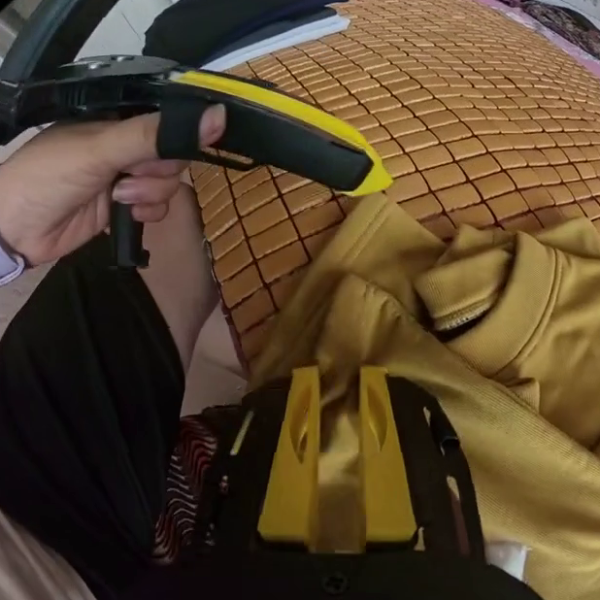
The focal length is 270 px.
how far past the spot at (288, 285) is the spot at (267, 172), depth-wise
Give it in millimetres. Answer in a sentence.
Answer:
It's 44 millimeters deeper.
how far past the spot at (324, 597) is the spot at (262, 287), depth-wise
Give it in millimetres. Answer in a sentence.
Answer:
It's 183 millimeters deeper.
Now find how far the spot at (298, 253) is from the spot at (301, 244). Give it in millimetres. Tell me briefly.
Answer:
8 millimeters or so.
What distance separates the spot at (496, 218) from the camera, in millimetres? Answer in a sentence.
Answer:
It's about 182 millimeters away.
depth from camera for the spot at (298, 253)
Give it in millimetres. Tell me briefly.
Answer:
Close to 209 millimeters.
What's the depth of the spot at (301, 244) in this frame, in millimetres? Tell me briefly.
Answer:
Estimated at 212 millimeters.
